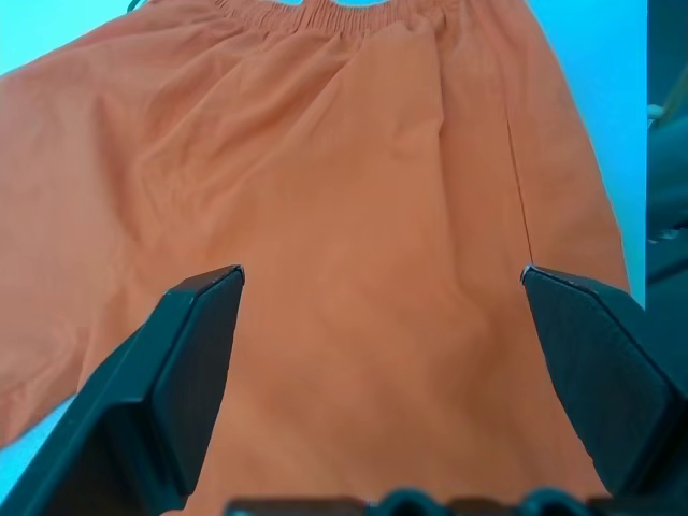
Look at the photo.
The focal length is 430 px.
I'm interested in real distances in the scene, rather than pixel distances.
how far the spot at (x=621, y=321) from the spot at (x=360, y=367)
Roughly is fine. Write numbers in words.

Five inches

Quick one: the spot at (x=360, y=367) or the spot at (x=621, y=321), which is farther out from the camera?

The spot at (x=360, y=367)

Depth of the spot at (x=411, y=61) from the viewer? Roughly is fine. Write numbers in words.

Ten inches

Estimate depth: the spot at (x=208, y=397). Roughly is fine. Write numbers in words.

Three inches

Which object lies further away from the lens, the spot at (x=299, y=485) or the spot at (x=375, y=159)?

The spot at (x=375, y=159)

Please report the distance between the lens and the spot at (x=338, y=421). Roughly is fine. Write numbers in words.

Seven inches

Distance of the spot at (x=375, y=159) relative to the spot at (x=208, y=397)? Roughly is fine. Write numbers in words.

Seven inches

